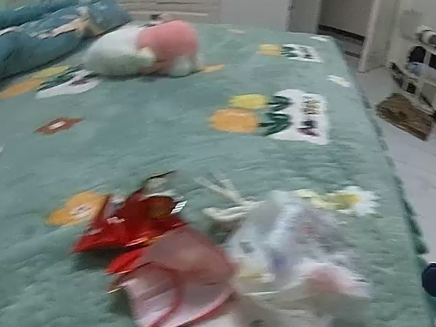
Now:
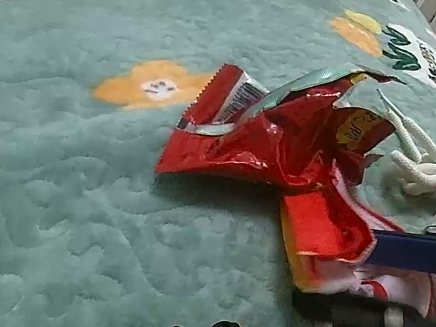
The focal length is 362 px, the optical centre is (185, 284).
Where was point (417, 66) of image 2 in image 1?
[287, 125]
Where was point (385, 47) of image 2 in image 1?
[262, 118]
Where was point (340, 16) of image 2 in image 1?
[223, 108]
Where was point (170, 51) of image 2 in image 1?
[89, 184]
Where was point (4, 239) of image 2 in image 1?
[9, 292]
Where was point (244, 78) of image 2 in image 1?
[111, 198]
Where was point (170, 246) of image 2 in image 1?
[75, 286]
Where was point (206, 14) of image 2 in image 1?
[116, 147]
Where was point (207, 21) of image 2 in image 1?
[115, 153]
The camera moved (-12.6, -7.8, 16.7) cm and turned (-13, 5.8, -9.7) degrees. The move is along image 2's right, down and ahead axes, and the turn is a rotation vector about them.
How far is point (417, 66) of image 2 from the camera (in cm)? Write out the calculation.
Same point in image 1: (287, 125)
Lens distortion: too large to triangulate
Estimated depth ≈ 33.2 cm
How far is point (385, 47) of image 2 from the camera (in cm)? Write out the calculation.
Same point in image 1: (262, 118)
Lens distortion: too large to triangulate
Estimated depth ≈ 33.3 cm
